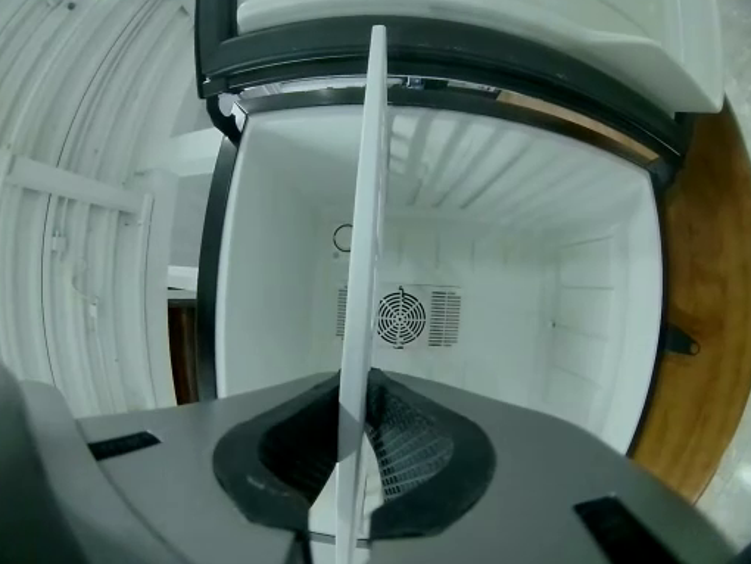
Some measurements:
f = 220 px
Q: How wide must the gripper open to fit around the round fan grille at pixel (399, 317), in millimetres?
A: roughly 85 millimetres
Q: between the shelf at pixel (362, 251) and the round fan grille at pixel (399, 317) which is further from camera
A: The round fan grille lies farther out.
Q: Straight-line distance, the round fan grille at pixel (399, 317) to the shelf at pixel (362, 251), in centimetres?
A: I'd say 26.7 centimetres.
